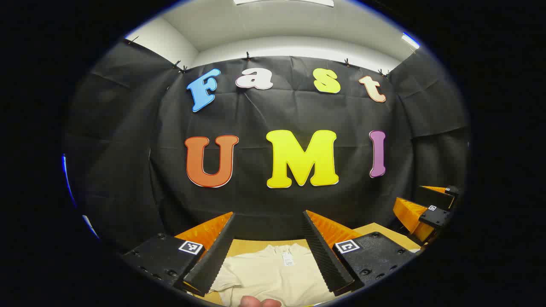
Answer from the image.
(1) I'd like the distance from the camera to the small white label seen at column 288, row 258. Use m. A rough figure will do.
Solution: 0.39 m from the camera.
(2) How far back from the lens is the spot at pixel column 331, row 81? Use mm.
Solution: Close to 665 mm.
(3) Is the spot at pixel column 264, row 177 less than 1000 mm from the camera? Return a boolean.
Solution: true
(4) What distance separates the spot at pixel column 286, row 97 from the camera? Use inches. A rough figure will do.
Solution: Maybe 26 in.
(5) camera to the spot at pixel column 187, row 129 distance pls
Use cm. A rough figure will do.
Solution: Depth: 66 cm.
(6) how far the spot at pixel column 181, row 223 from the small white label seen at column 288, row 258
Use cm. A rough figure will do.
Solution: Close to 62 cm.
